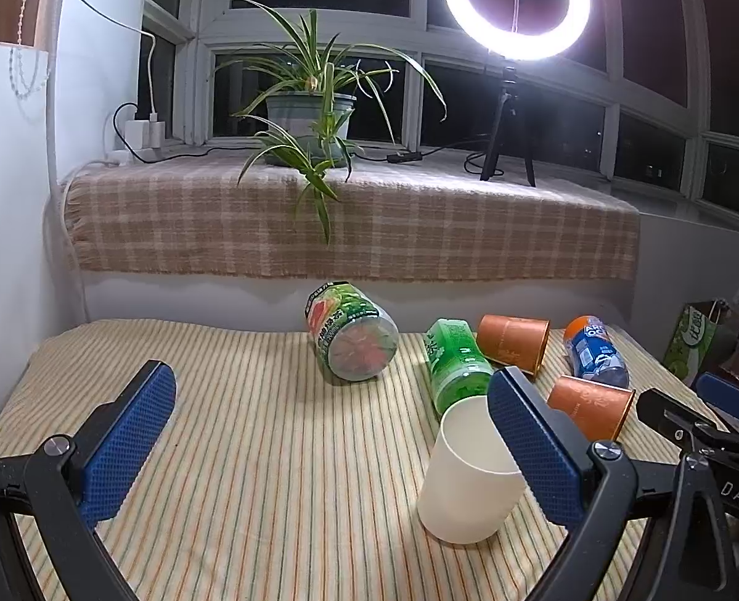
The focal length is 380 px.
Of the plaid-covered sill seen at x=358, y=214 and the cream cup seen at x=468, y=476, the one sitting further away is the plaid-covered sill.
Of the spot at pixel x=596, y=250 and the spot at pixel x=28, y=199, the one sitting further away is the spot at pixel x=596, y=250.
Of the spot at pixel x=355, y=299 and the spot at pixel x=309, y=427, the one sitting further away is the spot at pixel x=355, y=299.
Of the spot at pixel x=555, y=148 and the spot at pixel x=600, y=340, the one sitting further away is the spot at pixel x=555, y=148.
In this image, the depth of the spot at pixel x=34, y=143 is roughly 13 inches.
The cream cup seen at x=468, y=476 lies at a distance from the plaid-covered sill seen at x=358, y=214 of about 14 inches.
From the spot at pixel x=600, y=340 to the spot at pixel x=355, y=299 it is 12 inches.
